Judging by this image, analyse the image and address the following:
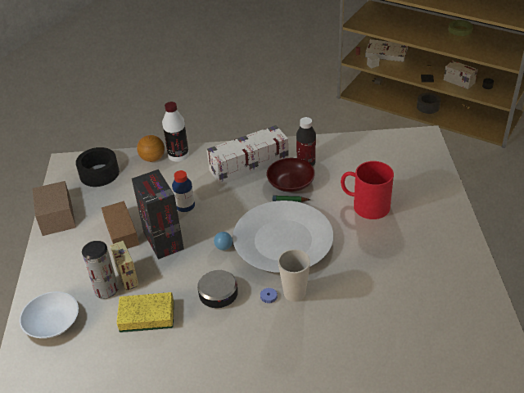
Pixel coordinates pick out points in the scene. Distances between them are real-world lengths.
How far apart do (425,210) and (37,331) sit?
0.921 meters

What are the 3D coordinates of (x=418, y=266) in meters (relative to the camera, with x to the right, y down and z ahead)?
(0.347, 0.155, 1.552)

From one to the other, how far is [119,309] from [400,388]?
23.25 inches

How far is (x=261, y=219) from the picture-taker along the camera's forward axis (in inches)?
65.86

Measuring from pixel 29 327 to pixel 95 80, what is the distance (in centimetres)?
250.6

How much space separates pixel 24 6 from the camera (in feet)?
13.132

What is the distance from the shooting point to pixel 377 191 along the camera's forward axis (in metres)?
1.609

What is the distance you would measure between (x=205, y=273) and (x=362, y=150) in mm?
595

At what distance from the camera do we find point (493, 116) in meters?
3.343

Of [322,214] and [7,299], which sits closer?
[322,214]

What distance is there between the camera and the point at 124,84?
372.3cm

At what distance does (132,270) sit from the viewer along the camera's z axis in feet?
4.944

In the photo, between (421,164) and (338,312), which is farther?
(421,164)

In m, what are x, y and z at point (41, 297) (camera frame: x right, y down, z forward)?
(-0.472, 0.216, 1.501)

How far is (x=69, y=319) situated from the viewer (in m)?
1.478

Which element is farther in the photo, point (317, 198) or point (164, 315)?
point (317, 198)

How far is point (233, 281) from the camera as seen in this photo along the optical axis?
1.499m
